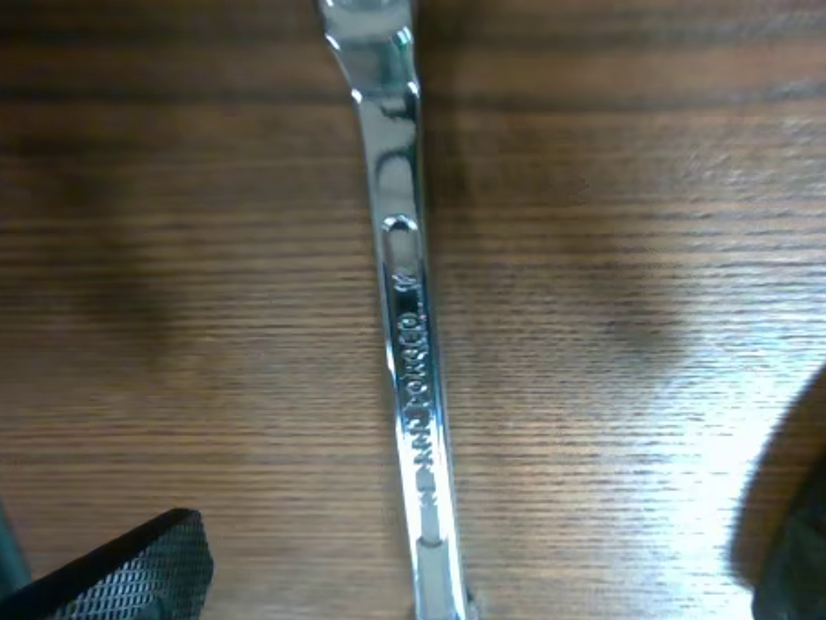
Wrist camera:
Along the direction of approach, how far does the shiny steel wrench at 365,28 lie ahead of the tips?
3.4 cm
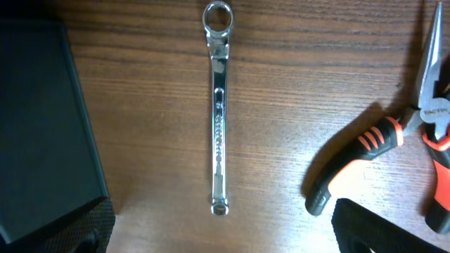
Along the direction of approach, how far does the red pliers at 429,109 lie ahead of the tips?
5.7 cm
